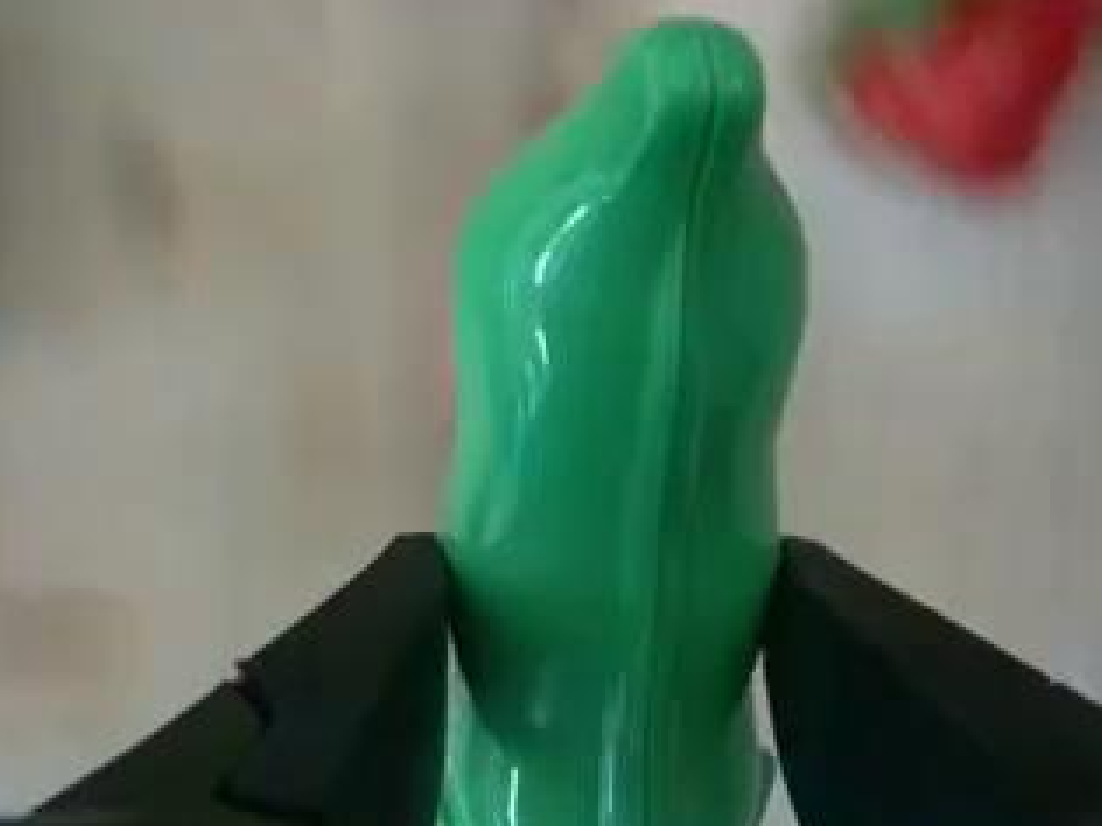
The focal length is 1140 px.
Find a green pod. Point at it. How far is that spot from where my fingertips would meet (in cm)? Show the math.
Where the fingertips would meet: at (604, 587), depth ≈ 11.0 cm
Green pod: at (634, 257), depth ≈ 9.4 cm
Ahead = object depth - fingertip depth = 9.4 - 11.0 = -1.6 cm
Right of the fingertips ≈ 0.1 cm
Down from the fingertips ≈ -3.0 cm
Distance = √(ahead² + right² + down²) = √((-1.6)² + 0.1² + (-3.0)²) = 3.4 cm
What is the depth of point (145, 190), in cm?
20.1
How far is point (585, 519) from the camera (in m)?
0.098
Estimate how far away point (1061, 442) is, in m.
0.183
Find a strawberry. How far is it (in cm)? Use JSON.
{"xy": [960, 92], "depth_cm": 15.1}
